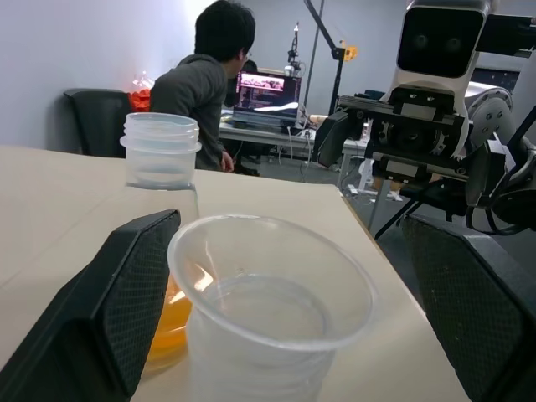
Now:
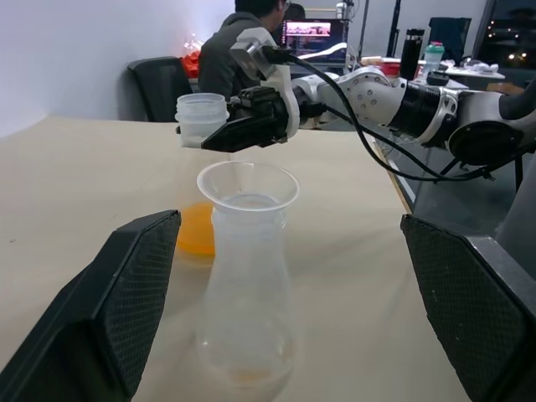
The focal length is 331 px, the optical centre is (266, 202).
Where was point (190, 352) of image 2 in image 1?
out of view
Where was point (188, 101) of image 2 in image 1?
[143, 121]
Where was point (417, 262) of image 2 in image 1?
on the gripper
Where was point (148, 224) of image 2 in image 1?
on the gripper
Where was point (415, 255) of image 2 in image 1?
on the gripper
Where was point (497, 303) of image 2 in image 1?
on the gripper
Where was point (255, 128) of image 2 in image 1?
moved
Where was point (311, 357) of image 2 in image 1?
out of view
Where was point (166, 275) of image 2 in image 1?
on the gripper
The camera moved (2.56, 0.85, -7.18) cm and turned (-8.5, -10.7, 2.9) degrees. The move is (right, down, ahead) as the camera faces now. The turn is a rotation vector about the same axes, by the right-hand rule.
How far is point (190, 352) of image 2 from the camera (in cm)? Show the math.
Match in image 1: out of view, so can't triangulate
Depth ≈ 24.1 cm
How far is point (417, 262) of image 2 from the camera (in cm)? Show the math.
Match in image 1: it moves with the camera, so can't triangulate
Depth ≈ 9.2 cm
